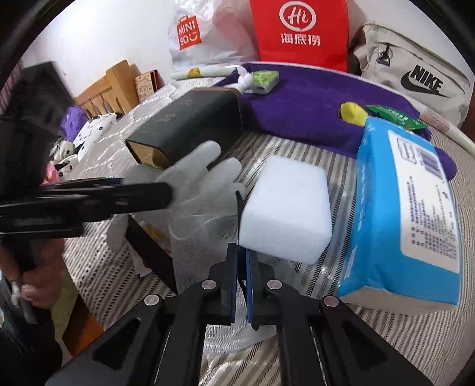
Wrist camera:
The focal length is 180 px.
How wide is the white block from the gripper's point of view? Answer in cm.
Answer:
Around 4.8cm, I'd say.
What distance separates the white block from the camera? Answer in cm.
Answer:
Around 9.0cm.
